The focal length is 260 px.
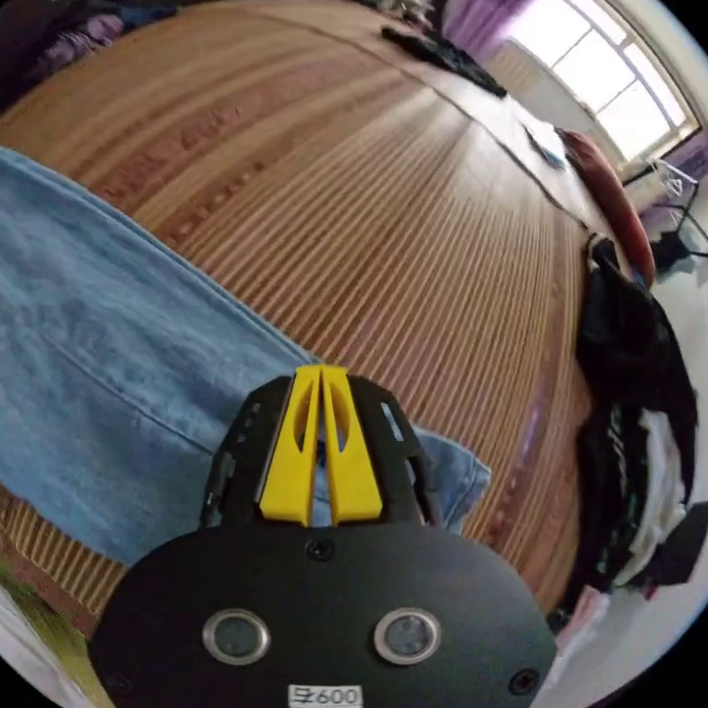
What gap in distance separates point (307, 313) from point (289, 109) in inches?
13.42

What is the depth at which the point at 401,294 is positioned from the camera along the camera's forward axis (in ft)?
0.963

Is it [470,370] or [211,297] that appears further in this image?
[470,370]

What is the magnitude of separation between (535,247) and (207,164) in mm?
575

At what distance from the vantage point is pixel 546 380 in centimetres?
36.3

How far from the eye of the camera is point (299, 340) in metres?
0.243

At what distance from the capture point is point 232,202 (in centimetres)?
23.8

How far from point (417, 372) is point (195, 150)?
383 millimetres

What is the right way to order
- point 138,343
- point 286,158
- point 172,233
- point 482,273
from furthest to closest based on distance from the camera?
point 482,273 → point 286,158 → point 172,233 → point 138,343

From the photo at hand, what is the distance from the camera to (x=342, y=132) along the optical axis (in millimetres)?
313

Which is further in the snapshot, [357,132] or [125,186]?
[357,132]

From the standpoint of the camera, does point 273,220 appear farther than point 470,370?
No

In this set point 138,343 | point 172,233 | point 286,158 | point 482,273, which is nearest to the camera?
point 138,343

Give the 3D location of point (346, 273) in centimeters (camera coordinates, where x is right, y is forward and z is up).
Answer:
(-0.7, 27.3, 8.6)

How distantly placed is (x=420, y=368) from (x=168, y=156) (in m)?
0.400

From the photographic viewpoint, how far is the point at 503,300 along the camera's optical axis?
36.1 centimetres

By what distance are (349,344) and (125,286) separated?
0.223 metres

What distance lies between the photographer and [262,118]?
0.270 meters

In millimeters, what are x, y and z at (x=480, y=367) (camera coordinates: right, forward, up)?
(161, 319, -19)

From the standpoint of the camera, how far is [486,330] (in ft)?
1.096

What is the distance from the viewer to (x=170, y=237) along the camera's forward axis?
0.209 metres

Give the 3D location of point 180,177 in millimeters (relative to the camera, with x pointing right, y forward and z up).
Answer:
(-196, 218, 205)

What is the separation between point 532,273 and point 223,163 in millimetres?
513
